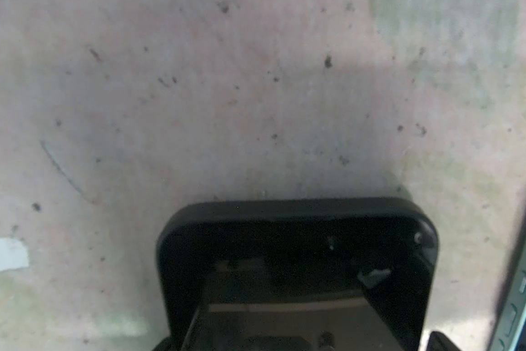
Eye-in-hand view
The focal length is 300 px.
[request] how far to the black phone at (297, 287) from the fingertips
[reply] It measures 0.025 meters.
